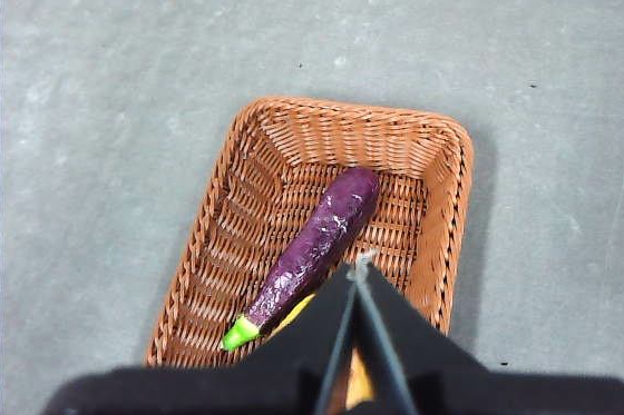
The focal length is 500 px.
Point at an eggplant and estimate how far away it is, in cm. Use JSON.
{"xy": [312, 247], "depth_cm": 36.9}
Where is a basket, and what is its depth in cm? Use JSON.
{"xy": [438, 211], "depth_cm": 37.7}
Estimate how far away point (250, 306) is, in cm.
35.8
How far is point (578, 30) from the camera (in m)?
0.479
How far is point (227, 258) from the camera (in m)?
0.386
